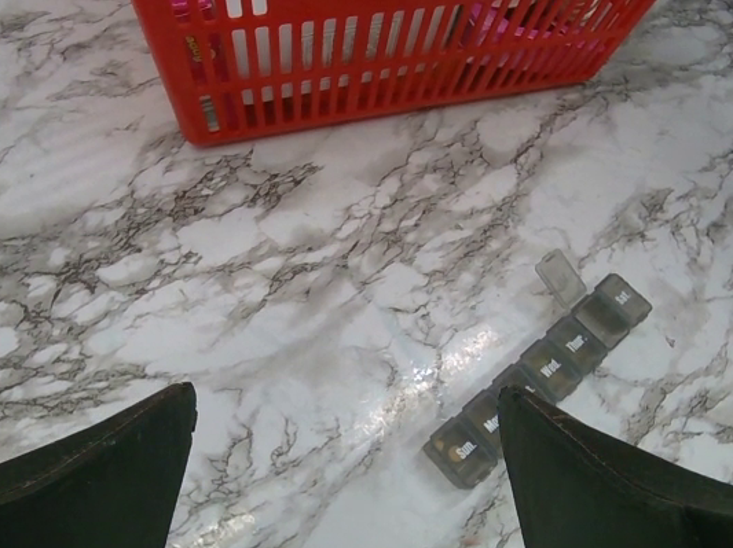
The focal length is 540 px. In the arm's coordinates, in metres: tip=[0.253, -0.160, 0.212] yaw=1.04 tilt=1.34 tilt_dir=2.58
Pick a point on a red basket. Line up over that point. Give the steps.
Red basket: at (292, 62)
Going straight down, the gripper lands at: (317, 507)
Gap right in the picture ≈ -0.033 m
Gap up in the picture ≈ 0.273 m
Picture right, in the arm's axes = (cos(yaw), sin(yaw)) = (cos(1.04), sin(1.04)) = (0.506, 0.862)
Picture up, in the arm's axes = (-sin(yaw), cos(yaw)) = (-0.862, 0.506)
Move = gap right × picture right + gap up × picture up = -0.033 × (0.506, 0.862) + 0.273 × (-0.862, 0.506) = (-0.252, 0.110) m
Goal = tip + move = (0.253, -0.160) + (-0.252, 0.110) = (0.001, -0.050) m
Distance to move = √((-0.252)² + 0.110²) = 0.275 m
Lined up to begin with (within 0.02 m)? 0.275 ≥ 0.02, so no
